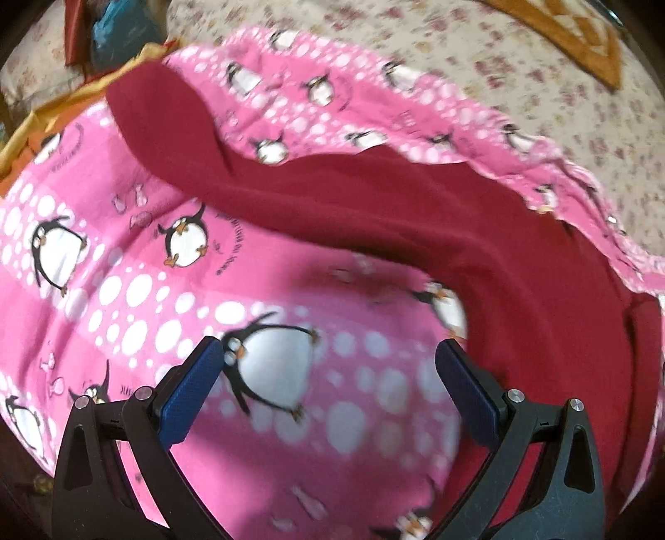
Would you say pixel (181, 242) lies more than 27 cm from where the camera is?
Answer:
no
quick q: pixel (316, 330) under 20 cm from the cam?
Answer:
yes
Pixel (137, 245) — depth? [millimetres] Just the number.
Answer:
147
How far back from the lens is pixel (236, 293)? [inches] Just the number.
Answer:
5.5
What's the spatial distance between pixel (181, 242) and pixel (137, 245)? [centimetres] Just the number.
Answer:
3.6
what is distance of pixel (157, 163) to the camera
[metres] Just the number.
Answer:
0.136
